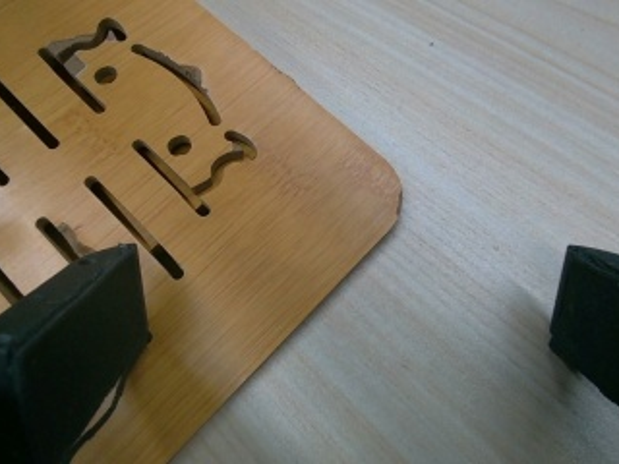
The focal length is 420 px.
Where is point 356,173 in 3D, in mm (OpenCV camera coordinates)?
(13, -16, 113)

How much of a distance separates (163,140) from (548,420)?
0.379ft

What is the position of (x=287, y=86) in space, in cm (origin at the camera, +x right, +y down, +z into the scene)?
(-0.6, -4.3, 12.3)

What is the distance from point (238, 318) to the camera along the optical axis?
0.327 ft

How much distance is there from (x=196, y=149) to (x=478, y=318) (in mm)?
84

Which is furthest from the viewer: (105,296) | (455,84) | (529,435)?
(455,84)

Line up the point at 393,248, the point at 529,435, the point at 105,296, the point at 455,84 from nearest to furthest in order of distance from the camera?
1. the point at 105,296
2. the point at 529,435
3. the point at 393,248
4. the point at 455,84

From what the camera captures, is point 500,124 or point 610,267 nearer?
point 610,267

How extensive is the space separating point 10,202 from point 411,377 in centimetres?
10.1

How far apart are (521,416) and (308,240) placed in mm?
62

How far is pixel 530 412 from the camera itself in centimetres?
9.0

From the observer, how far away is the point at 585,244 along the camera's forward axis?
0.105m

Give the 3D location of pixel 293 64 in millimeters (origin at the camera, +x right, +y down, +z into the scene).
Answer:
(-5, -56, 139)

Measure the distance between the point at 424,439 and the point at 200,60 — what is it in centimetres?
11.9

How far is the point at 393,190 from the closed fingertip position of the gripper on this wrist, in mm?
22

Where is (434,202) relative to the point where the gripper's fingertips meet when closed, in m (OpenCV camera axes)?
(0.025, -0.015, 0.001)

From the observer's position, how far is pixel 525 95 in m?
0.126

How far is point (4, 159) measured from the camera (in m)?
0.098

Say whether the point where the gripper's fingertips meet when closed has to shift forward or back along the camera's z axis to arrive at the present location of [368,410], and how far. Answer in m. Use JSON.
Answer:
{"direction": "back", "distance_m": 0.020}

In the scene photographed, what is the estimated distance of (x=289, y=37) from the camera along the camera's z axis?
0.145m

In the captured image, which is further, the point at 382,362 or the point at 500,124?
the point at 500,124

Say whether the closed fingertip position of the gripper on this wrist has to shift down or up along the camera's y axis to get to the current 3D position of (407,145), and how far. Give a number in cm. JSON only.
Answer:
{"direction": "up", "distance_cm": 3.1}

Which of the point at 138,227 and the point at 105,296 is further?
the point at 138,227

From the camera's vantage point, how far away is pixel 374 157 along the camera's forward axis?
0.115 metres

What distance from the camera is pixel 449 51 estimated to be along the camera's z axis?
136mm

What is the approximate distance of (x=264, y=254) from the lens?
0.344 ft
